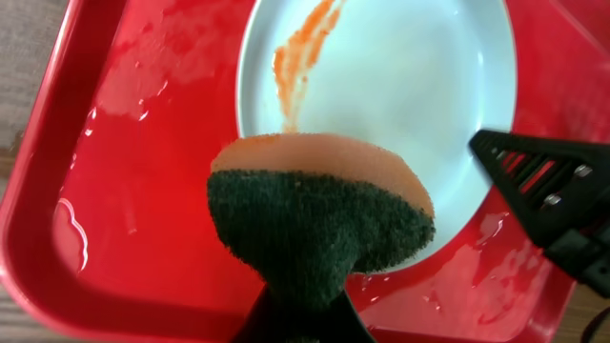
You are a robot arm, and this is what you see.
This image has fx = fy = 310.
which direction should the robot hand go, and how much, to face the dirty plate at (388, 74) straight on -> right: 1.9 in and up: 1.7 in
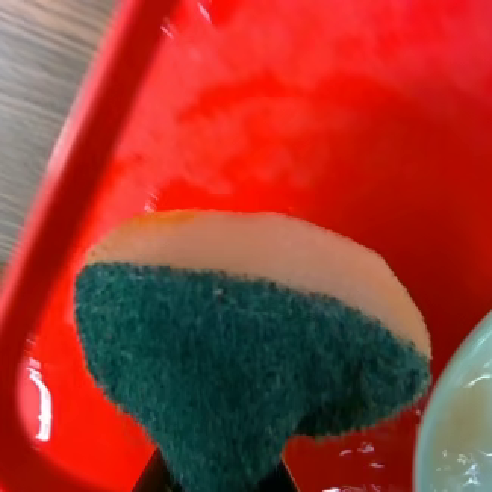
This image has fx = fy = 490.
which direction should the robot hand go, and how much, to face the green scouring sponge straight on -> right: 0.2 in and up: 1.4 in
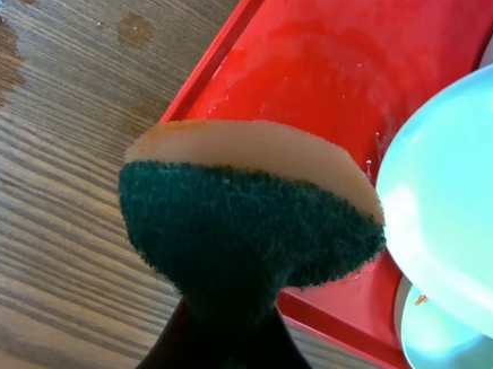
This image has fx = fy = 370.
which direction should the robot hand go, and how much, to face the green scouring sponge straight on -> right: 0.2 in and up: 1.4 in
